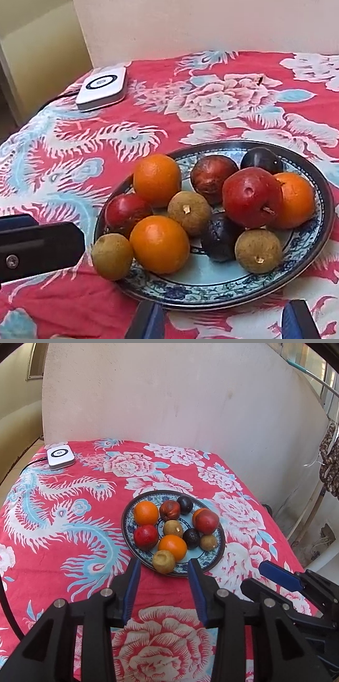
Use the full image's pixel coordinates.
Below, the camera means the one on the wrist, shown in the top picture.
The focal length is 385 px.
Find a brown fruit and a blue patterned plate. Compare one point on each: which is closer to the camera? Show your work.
Brown fruit: pixel (112, 256), depth ≈ 19.1 cm
Blue patterned plate: pixel (318, 229), depth ≈ 21.3 cm
Comparison: 19.1 < 21.3
Closer to the camera: brown fruit
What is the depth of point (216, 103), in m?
0.379
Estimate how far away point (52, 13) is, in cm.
148.0
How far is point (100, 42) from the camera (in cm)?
51.4
